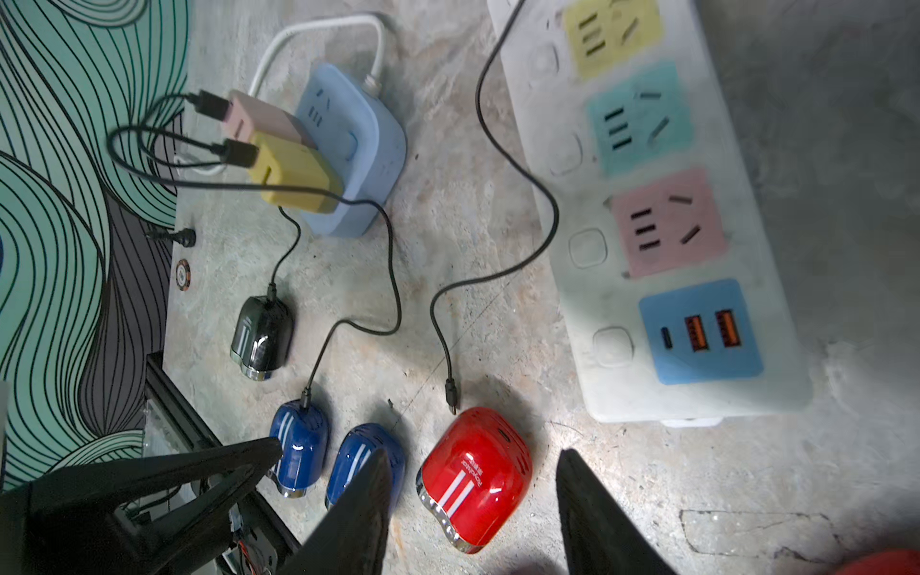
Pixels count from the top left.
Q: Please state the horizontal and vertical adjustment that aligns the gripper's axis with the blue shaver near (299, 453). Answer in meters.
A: 0.143 m left, 0.151 m down
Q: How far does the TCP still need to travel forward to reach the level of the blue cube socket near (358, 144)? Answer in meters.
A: 0.167 m
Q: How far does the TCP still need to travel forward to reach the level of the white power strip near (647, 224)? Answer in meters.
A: 0.066 m
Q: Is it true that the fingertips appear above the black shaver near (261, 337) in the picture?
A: no
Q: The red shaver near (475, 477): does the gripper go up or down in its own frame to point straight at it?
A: down
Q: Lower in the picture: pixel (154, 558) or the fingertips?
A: pixel (154, 558)
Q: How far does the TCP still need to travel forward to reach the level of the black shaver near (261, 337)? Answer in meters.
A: 0.177 m
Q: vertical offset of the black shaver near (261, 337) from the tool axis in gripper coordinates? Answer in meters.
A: 0.083 m down
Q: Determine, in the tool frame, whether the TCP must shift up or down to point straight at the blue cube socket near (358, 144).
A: up
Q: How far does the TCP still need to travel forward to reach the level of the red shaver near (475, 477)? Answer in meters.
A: 0.052 m
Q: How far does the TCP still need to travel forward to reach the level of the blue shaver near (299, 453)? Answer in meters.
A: 0.119 m
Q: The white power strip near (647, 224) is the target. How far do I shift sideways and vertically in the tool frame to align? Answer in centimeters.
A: 7.2 cm right, 4.9 cm up
